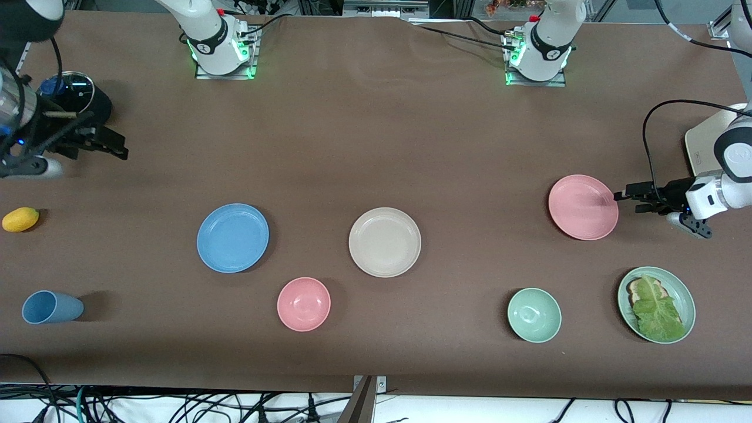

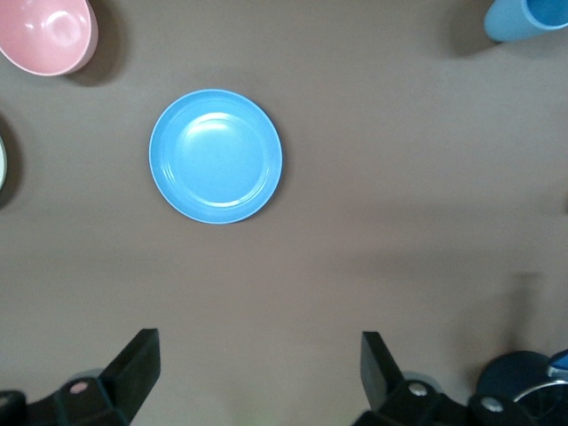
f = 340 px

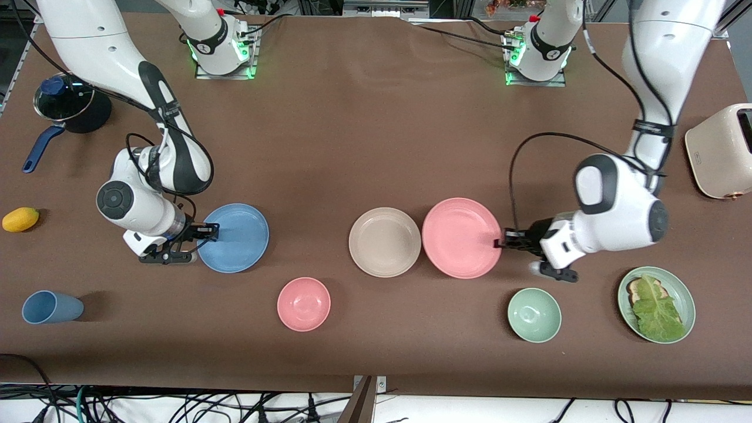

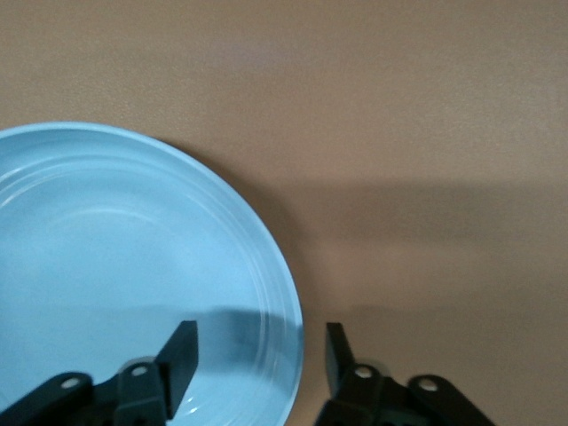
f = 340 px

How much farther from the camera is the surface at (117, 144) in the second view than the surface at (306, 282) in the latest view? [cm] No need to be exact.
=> 35 cm
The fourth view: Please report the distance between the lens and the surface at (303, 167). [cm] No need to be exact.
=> 17 cm
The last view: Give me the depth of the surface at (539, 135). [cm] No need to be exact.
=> 16 cm
